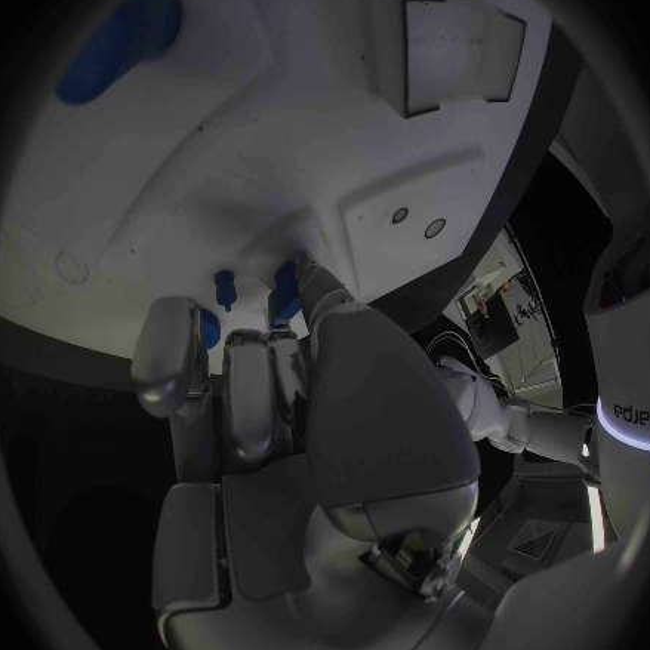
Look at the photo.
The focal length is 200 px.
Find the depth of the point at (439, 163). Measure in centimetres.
10 cm

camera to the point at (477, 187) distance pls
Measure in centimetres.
12 cm

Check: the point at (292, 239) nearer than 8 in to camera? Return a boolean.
true

